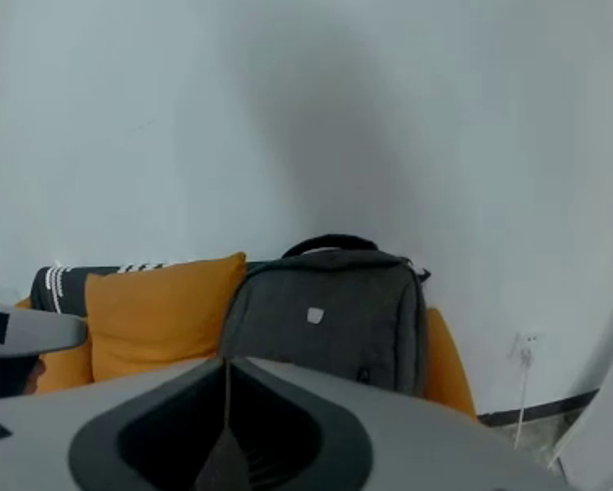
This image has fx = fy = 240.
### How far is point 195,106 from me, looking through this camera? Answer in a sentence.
Relative to the camera, point 195,106 sits at a depth of 16.4 in.

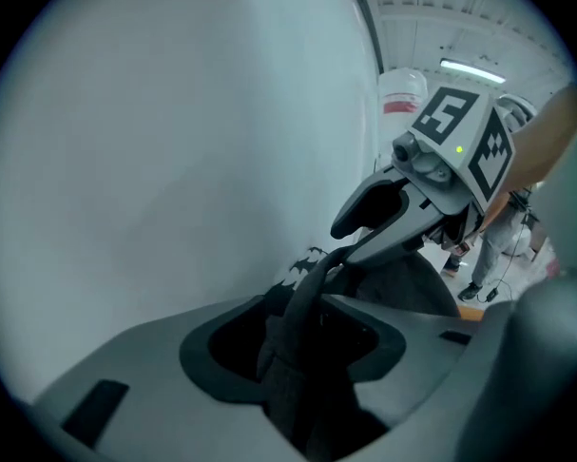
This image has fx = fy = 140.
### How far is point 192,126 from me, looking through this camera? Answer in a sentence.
Relative to the camera, point 192,126 sits at a depth of 3.4 in.

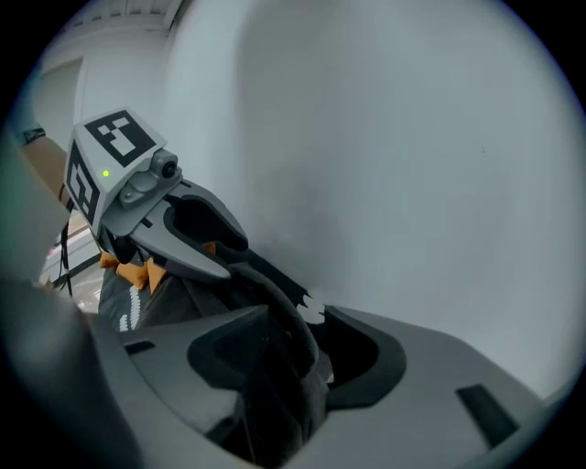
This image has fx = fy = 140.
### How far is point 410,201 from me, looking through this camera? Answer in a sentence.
Relative to the camera, point 410,201 sits at a depth of 4.0 in.

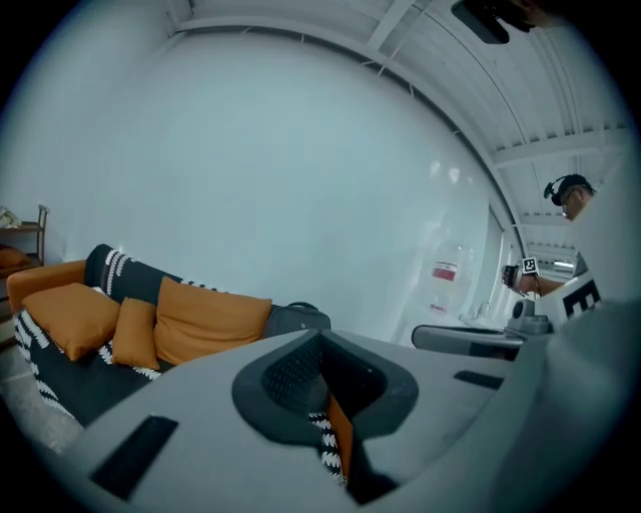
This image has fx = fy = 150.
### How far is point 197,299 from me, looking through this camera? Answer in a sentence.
Relative to the camera, point 197,299 sits at a depth of 20.9 in.

